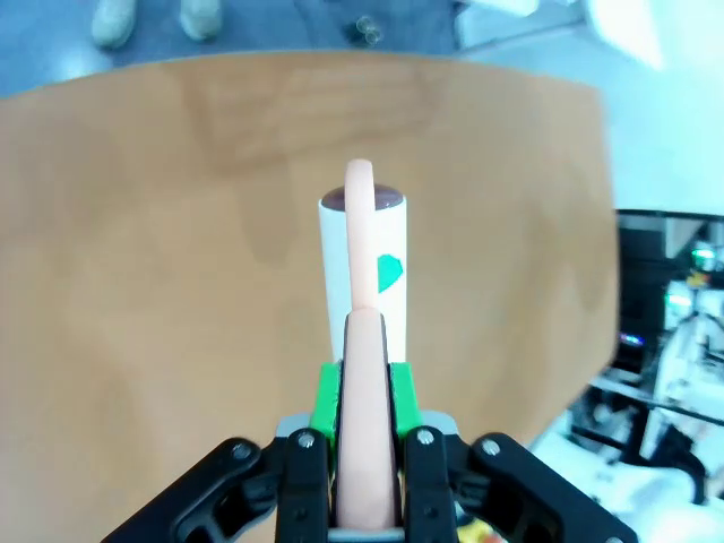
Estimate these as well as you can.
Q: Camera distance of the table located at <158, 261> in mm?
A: Looks like 284 millimeters.
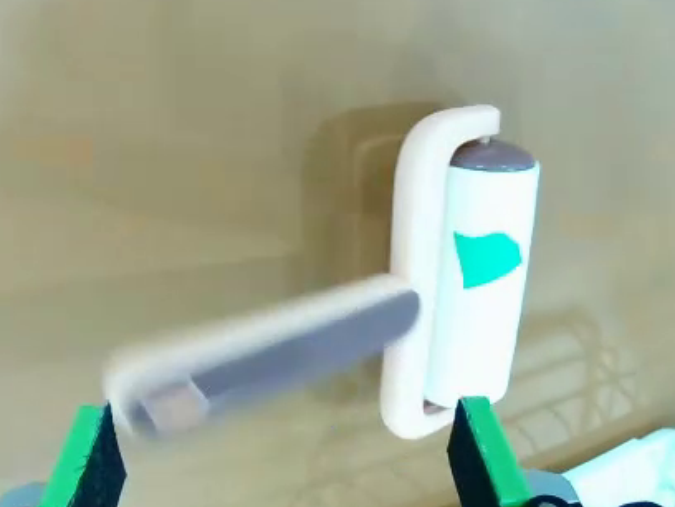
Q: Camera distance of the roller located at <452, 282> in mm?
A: Looks like 214 millimeters.
